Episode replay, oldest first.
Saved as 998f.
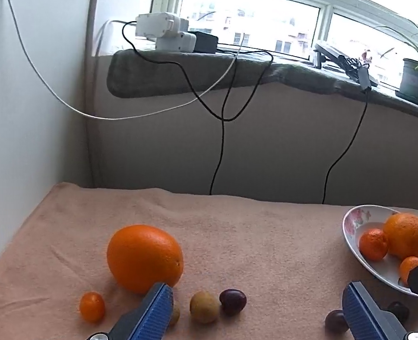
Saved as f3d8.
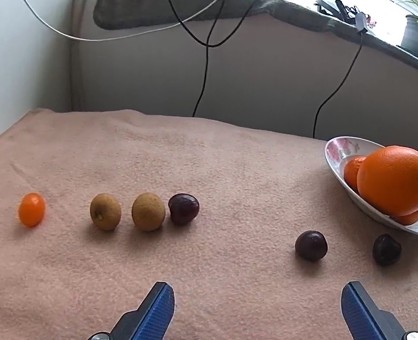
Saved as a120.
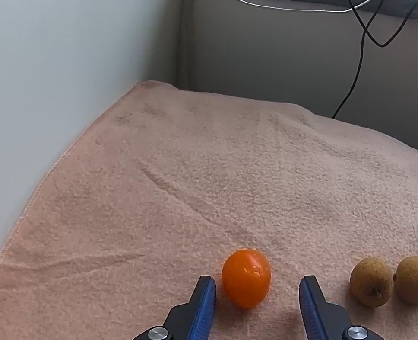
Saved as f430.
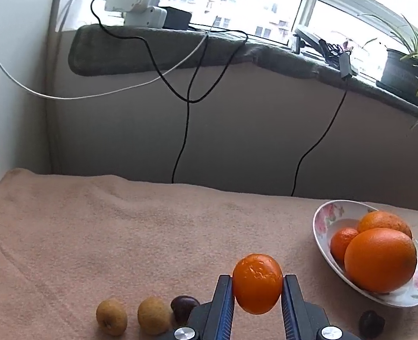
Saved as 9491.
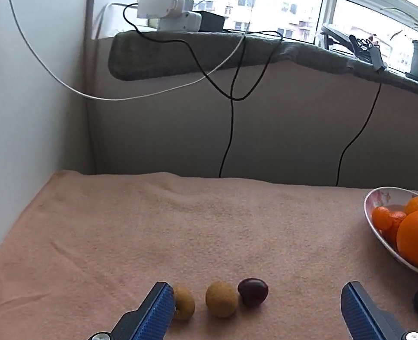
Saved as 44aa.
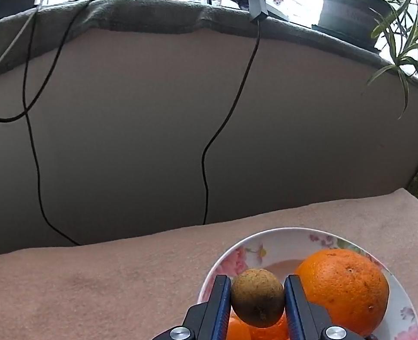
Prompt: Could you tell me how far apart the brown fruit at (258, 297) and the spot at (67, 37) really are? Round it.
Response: approx. 29 cm

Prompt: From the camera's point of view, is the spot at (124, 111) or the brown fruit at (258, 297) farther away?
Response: the spot at (124, 111)

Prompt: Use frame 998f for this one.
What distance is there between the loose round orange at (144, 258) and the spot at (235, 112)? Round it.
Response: approx. 33 cm

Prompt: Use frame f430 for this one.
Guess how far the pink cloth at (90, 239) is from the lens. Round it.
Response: approx. 25 cm

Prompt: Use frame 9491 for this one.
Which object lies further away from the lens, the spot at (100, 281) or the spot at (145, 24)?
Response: the spot at (145, 24)

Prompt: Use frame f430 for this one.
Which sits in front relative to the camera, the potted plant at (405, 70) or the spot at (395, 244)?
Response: the spot at (395, 244)

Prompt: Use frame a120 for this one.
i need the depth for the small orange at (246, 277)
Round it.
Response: approx. 11 cm

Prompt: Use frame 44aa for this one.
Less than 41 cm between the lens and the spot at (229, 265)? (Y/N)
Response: Y

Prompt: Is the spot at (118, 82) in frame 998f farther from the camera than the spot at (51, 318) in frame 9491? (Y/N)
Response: Y

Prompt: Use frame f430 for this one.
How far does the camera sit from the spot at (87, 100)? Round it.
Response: approx. 43 cm

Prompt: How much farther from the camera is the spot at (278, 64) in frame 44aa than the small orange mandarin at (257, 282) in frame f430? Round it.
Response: 23 cm

